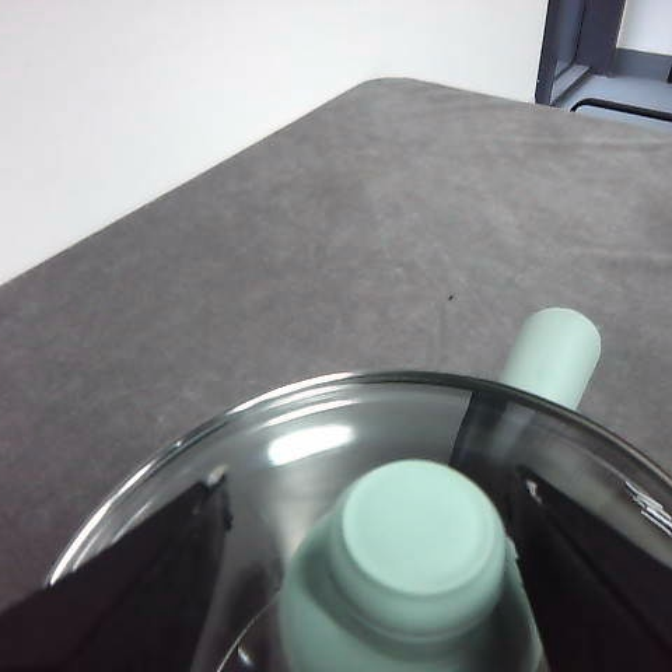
Estimate the left/right move needed to align the gripper with the mint-green knob at (417, 538). (in cm) Leave out the unit. Count left as positive.

-0.8

What vertical offset, in the gripper frame, lies between the mint-green knob at (417, 538) and the gripper's approach axis? (in cm) Leave out the unit. Positive means up.

-0.2

